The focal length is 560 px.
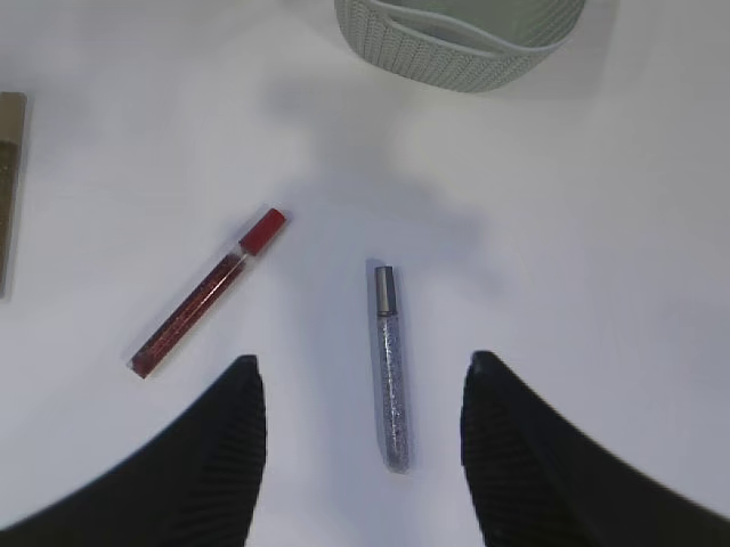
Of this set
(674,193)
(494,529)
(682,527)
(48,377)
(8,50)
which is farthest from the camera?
(674,193)

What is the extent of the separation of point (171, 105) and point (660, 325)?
0.37m

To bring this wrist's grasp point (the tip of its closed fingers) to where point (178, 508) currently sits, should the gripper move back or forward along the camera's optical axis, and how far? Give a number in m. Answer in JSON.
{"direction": "back", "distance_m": 0.054}

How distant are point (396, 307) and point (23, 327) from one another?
230mm

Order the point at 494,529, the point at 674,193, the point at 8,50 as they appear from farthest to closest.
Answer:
the point at 674,193 → the point at 8,50 → the point at 494,529

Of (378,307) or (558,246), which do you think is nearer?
(378,307)

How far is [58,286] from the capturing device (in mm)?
349

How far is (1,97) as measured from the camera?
0.35 meters

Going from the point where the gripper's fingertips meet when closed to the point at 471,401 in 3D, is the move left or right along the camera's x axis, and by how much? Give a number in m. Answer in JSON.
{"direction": "right", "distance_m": 0.022}

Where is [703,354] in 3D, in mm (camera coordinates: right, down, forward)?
(237, 73, 399)

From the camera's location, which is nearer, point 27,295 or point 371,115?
point 27,295

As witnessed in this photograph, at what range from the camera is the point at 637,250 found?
405 millimetres

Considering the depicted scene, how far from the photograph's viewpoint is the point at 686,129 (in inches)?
16.81

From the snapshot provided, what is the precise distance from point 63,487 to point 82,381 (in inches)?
2.41

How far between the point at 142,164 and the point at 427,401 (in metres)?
0.24

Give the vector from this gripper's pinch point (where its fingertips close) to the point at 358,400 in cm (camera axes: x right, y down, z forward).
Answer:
(-0.5, 7.1, 24.1)

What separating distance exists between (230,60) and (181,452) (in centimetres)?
35.2

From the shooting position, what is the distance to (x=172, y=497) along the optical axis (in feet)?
0.23

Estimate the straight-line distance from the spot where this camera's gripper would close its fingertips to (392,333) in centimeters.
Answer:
24.2

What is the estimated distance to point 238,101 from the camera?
15.08 inches

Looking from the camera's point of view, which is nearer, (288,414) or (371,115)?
(288,414)

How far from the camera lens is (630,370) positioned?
390 mm

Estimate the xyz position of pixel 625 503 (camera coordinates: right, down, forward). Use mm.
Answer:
(31, 30, 67)

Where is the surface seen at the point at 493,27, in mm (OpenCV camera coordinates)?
(93, -165, 415)

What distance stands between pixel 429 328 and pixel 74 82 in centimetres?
28.5

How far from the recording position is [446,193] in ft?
1.29

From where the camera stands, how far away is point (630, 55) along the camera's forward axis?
43.1cm
